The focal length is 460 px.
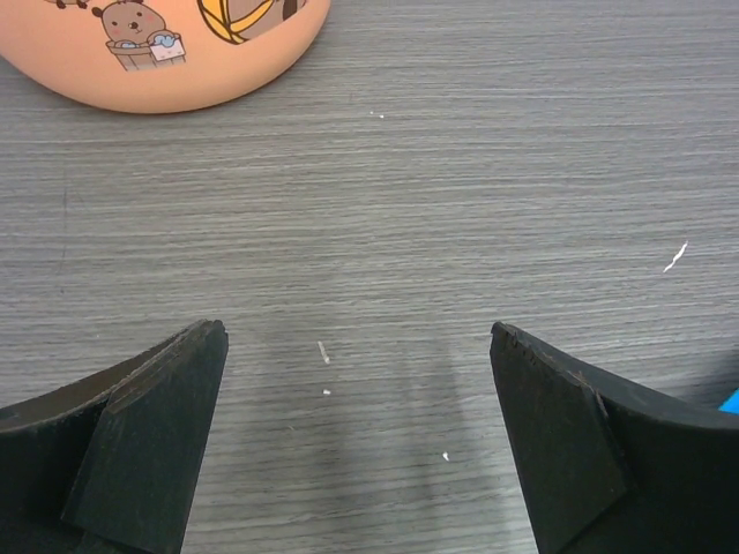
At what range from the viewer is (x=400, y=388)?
0.635ft

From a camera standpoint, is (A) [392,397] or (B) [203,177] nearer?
(A) [392,397]

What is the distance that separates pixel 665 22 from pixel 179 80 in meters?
0.330

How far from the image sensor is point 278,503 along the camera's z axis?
17.1cm

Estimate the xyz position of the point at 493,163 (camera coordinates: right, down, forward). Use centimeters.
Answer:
(6.9, -6.5, 25.2)

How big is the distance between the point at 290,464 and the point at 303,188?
0.442 ft

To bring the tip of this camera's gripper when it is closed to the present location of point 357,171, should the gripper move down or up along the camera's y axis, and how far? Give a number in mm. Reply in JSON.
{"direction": "up", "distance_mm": 77}

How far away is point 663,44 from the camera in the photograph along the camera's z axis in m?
0.307

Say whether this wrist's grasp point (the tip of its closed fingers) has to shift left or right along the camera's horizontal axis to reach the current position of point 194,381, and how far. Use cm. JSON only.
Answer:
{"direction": "left", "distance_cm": 4.4}

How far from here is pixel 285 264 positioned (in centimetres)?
21.7

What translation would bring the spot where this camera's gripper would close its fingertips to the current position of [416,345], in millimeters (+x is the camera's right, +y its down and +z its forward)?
(24, 11, 53)

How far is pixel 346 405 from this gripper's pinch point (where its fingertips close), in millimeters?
53

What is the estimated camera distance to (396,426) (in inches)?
7.33

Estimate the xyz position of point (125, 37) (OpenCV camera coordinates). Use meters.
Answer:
(-0.109, -0.108, 0.199)

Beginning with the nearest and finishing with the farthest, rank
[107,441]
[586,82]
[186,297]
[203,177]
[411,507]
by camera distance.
[107,441], [411,507], [186,297], [203,177], [586,82]

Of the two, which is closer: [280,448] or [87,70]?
[280,448]

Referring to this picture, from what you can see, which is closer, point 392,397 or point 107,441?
point 107,441

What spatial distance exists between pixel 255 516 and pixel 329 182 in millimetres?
159

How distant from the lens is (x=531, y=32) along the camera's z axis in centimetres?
30.6

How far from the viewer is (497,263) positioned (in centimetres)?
22.3

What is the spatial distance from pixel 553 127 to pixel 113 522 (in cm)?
27.6

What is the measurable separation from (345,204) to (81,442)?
0.178 metres

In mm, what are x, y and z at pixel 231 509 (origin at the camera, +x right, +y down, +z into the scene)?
(-52, 87, 169)

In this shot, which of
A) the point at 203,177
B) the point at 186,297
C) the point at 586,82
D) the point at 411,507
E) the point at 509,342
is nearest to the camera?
the point at 509,342

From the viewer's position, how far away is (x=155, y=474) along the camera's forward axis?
98mm

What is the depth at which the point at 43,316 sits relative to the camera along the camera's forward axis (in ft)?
0.654

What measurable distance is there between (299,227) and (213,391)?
110mm
